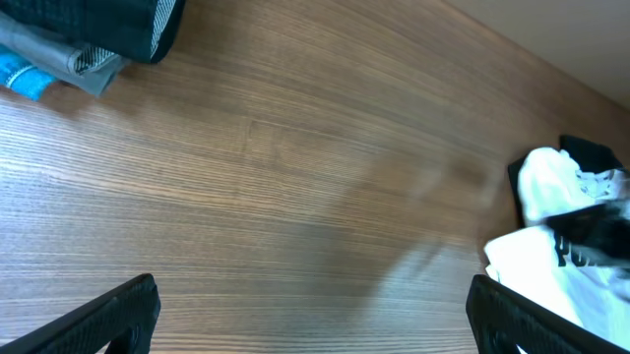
> Distance of the point at <400, 220> from camera < 260 mm? Yes or no?
no
> As seen in the photo, which lies farther from the camera: the point at <580, 29> or the point at <249, 239>?
the point at <580, 29>
> depth from camera for the point at <56, 211>
(Unit: mm)
264 mm
> Find the distance between the point at <147, 212> and the camera. (Unit: mm)
294 mm
> Which one is farther, camera-wise: the point at <511, 273> or the point at <200, 296>?
the point at <511, 273>
